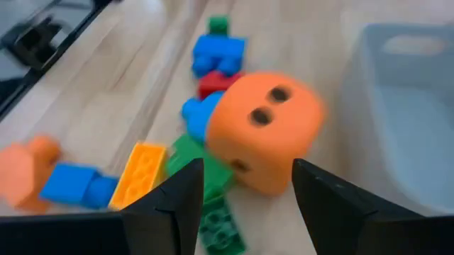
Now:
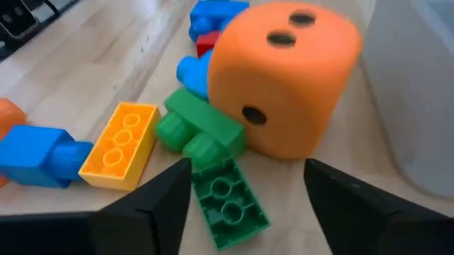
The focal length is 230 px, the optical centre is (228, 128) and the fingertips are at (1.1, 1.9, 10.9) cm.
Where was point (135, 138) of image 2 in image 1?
[149, 175]
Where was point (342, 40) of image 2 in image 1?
[307, 116]
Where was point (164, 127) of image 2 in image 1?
[171, 168]
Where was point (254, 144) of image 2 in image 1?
[241, 181]
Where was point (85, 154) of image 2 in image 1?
[113, 188]
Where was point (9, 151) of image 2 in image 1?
[57, 186]
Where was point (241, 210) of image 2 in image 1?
[227, 238]
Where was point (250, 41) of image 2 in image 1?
[237, 119]
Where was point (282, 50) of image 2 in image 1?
[260, 128]
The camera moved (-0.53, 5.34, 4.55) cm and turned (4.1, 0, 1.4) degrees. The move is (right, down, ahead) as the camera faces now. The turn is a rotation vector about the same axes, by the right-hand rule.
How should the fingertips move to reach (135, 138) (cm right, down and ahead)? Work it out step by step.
Match in image 1: (149, 175)
Lens distortion: small
Without the rotation = (149, 175) rotated by (-4.1, 0, -1.4) degrees = (149, 194)
Disparity in y = 194 - 138 = 56 px
Pixels from centre = 194 - 128 = 66 px
Depth = (focal length * move down - pixels from centre * move ahead) / disparity = (230 * 5.34 - 66 * 4.55) / 56 = (1228.2 - 300.3) / 56 = 927.9 / 56 = 16.6 cm
Right of the camera = (x - centre x) * depth / focal length = (135 - 228) * 16.6 / 230 = -6.7 cm
Down from the camera = (y - centre y) * depth / focal length = (138 - 128) * 16.6 / 230 = 0.7 cm
Offset = (right, down, depth) - fingertips = (-6.7, 0.7, 16.6) - (1.1, 1.9, 10.9) = (-7.8, -1.2, 5.7) cm
Would closing now pinch that exact spot? no
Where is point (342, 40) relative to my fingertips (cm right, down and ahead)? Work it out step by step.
Match in image 1: (307, 116)
Lens distortion: small
Without the rotation = (307, 116) rotated by (-4.1, 0, -1.4) degrees = (307, 131)
Disparity in y = 131 - 40 = 91 px
Pixels from centre = 131 - 128 = 3 px
Depth = (focal length * move down - pixels from centre * move ahead) / disparity = (230 * 5.34 - 3 * 4.55) / 91 = (1228.2 - 13.65) / 91 = 1214.55 / 91 = 13.3 cm
Right of the camera = (x - centre x) * depth / focal length = (342 - 228) * 13.3 / 230 = 6.6 cm
Down from the camera = (y - centre y) * depth / focal length = (40 - 128) * 13.3 / 230 = -5.1 cm
Offset = (right, down, depth) - fingertips = (6.6, -5.1, 13.3) - (1.1, 1.9, 10.9) = (5.5, -7.0, 2.4) cm
Would closing now pinch that exact spot? no
